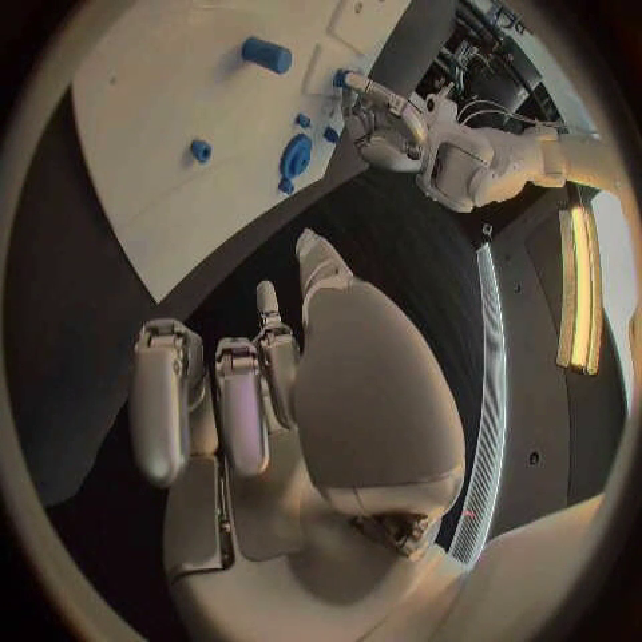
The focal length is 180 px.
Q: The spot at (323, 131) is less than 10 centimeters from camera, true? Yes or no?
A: No
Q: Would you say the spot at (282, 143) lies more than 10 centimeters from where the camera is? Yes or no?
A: Yes
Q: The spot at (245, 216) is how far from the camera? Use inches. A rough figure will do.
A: 9 inches
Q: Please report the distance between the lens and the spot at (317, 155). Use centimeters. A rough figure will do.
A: 29 centimeters
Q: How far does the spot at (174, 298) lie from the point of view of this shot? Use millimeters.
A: 210 millimeters
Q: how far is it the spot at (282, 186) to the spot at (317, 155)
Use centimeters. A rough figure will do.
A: 10 centimeters
